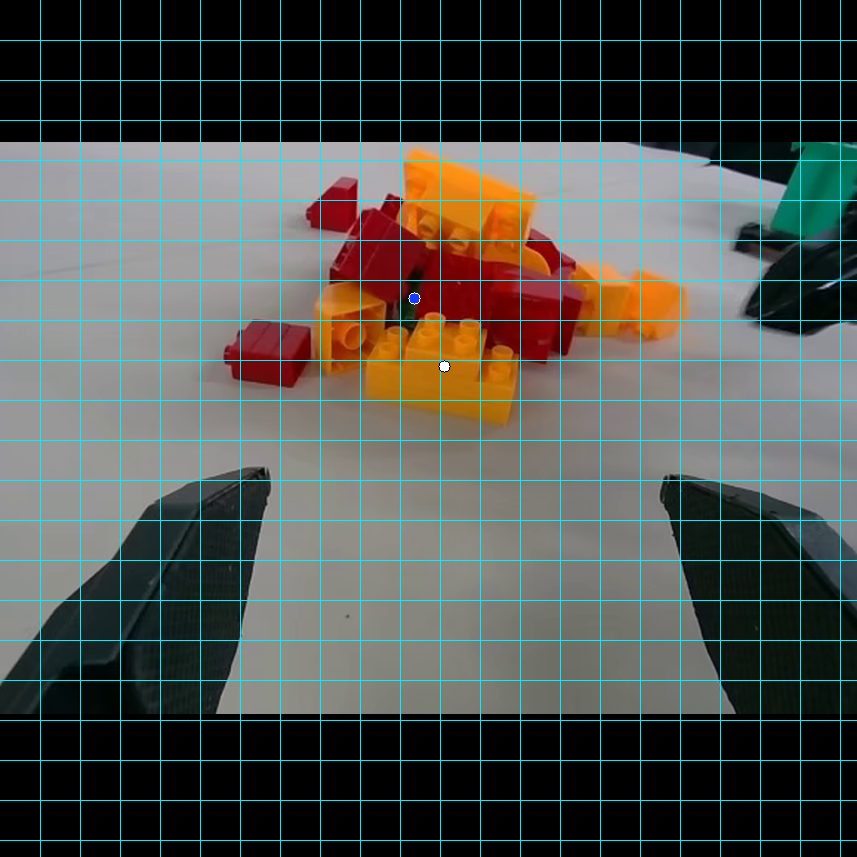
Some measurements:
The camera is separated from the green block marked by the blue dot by 26.5 centimetres.
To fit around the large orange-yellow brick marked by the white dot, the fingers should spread 3.9 centimetres.
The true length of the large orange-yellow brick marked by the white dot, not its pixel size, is 6.1 centimetres.
